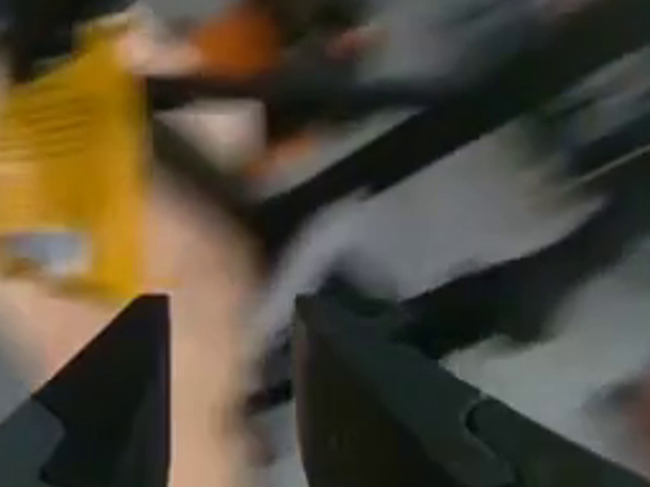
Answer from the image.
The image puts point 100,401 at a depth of 72 millimeters.
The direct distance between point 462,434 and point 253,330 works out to 628 millimeters.
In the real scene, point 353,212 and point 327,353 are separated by 625 millimeters, point to point.
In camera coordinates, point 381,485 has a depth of 77 millimeters.
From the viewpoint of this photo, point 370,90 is 634 millimeters away.
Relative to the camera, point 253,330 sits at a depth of 693 millimeters.
